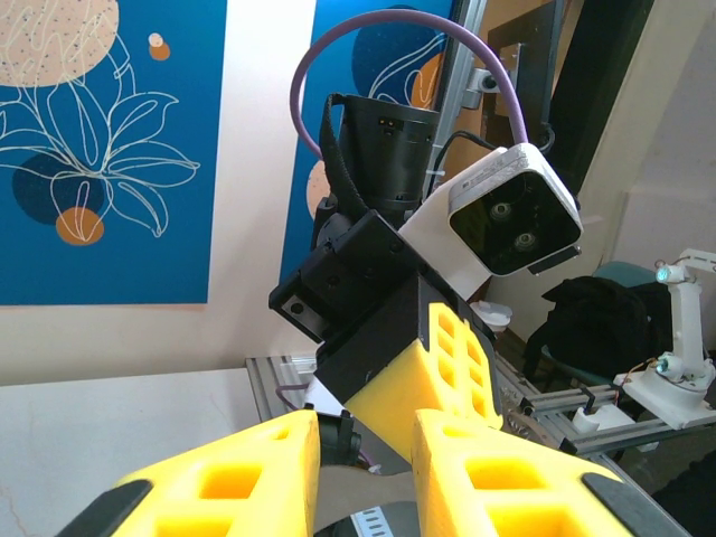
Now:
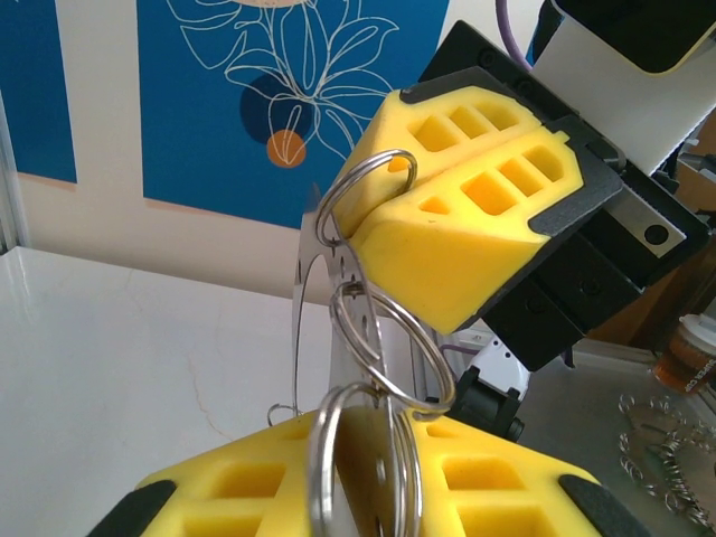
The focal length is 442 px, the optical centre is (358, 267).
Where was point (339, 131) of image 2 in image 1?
[136, 201]
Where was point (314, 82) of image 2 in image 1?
[99, 157]
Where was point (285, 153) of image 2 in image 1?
[80, 231]
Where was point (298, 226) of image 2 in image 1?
[110, 301]
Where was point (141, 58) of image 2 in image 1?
out of view
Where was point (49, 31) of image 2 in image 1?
out of view
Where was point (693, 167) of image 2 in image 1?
hidden
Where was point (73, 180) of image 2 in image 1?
out of view
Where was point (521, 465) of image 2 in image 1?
on the gripper
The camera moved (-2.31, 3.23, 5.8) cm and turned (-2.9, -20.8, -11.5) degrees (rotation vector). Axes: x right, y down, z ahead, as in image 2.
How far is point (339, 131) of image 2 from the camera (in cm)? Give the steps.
Match in image 1: (136, 201)
Lens distortion: small
Without the rotation = (136, 201) rotated by (2.9, 20.8, 11.5) degrees = (328, 161)
Shift in y = 161 − 131 = 30 px
Pixels from centre = 161 − 267 = -106 px
Depth = (focal length × move down − pixels from centre × move ahead) ÷ shift = (442 × 3.23 − (-106) × 5.8) ÷ 30 = (1427.66 − (-614.8)) ÷ 30 = 2042.46 ÷ 30 = 68.1 cm
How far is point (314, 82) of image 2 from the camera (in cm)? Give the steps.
Match in image 1: (99, 157)
Lens distortion: small
Without the rotation = (99, 157) rotated by (2.9, 20.8, 11.5) degrees = (306, 118)
Shift in y = 118 − 82 = 36 px
Pixels from centre = 118 − 267 = -149 px
Depth = (focal length × move down − pixels from centre × move ahead) ÷ shift = (442 × 3.23 − (-149) × 5.8) ÷ 36 = (1427.66 − (-864.2)) ÷ 36 = 2291.86 ÷ 36 = 63.7 cm
